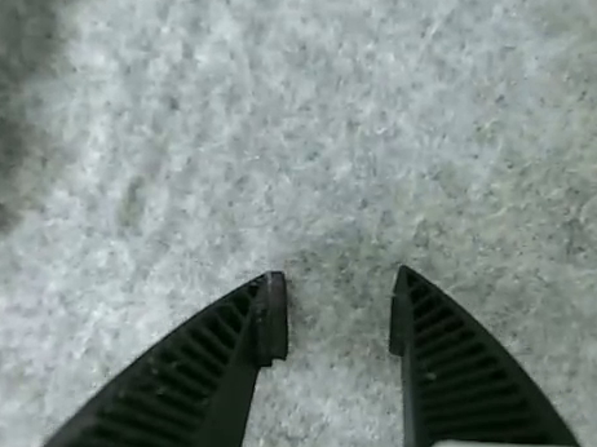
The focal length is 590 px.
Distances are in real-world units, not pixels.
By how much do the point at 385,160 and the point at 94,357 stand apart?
7.6 cm

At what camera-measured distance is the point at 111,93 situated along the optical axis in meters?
0.12

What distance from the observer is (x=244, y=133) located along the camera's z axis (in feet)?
0.39

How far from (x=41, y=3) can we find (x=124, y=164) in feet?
0.11

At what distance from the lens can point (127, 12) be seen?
0.11 meters

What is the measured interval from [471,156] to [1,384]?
112mm

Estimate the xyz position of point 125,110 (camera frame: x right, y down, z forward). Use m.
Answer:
(-0.034, -0.023, 0.117)

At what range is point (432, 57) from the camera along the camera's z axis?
0.371 ft

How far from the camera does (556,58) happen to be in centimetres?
11.2

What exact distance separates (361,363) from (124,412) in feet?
0.19

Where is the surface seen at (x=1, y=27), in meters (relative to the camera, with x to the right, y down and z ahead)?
(-0.057, -0.038, 0.113)

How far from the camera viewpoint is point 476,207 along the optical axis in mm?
121

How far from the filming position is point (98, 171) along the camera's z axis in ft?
0.39

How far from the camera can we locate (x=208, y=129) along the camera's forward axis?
0.385 ft

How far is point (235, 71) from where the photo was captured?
0.11 metres

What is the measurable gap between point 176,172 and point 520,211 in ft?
0.23

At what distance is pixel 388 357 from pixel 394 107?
0.05 metres

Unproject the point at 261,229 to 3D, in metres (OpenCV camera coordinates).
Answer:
(-0.008, 0.001, 0.122)
